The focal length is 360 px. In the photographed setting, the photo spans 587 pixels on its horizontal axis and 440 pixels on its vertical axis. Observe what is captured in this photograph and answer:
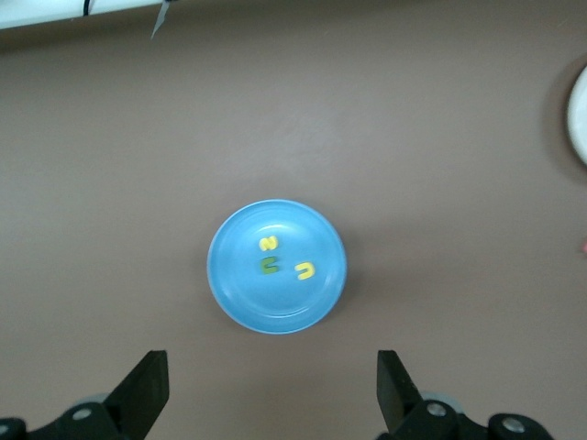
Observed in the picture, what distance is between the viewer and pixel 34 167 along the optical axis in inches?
20.89

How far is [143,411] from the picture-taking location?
12.6 centimetres

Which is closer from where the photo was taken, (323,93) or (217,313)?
(323,93)

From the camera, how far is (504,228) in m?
0.52

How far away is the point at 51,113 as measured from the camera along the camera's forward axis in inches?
20.54

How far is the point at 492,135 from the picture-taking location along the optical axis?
0.51m

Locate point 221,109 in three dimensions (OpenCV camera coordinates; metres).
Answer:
(-0.109, -0.167, 0.516)

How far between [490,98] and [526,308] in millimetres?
318

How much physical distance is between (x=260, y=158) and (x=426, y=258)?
11.33 inches

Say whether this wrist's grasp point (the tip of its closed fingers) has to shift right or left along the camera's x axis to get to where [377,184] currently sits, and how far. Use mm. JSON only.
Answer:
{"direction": "right", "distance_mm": 129}

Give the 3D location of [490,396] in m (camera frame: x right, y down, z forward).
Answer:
(0.304, 0.270, 0.551)

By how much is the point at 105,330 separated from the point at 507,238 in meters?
0.63

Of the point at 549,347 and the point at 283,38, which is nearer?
the point at 283,38

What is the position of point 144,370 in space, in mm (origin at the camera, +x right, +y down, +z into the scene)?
(-56, 54, 130)

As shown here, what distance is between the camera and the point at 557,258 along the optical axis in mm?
526

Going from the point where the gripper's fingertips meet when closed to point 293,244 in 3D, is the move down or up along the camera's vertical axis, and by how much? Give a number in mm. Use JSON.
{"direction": "up", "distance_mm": 32}

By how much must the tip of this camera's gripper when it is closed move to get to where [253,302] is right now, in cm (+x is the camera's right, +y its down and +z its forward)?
(-5.4, 5.5, 37.1)

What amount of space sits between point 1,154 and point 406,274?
2.084 feet

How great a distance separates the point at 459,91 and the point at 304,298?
1.231 ft

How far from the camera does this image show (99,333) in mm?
555

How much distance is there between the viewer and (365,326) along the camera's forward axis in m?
0.54

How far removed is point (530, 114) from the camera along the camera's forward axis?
506mm

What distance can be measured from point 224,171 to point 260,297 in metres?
0.20

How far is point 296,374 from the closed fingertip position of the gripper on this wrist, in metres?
0.43

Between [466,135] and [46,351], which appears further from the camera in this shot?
[46,351]
